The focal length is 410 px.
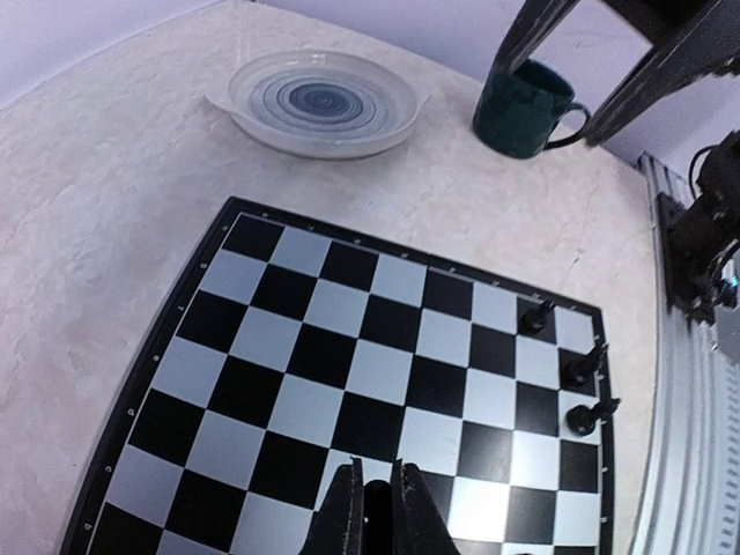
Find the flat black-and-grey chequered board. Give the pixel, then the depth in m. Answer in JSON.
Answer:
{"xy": [348, 360], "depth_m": 0.213}

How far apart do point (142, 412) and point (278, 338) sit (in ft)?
0.268

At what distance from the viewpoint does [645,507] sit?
203 millimetres

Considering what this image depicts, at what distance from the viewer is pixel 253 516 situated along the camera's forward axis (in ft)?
0.516

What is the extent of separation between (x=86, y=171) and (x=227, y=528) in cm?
29.0

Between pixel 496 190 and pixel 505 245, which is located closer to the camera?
pixel 505 245

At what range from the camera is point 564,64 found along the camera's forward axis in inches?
19.21

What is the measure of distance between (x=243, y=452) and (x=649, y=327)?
32.9 centimetres

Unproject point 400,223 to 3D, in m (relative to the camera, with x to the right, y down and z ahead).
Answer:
(0.022, -0.041, 0.303)

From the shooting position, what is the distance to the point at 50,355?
18.8 centimetres

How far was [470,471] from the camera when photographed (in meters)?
0.189

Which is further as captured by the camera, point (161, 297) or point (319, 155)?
point (319, 155)

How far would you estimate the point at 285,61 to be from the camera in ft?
1.288

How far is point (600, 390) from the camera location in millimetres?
232

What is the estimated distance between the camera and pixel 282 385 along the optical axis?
0.197m

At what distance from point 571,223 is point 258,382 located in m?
0.311

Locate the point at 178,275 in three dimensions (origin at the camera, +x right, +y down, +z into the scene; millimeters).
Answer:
(-122, -1, 239)

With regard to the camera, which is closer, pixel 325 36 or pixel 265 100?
pixel 265 100
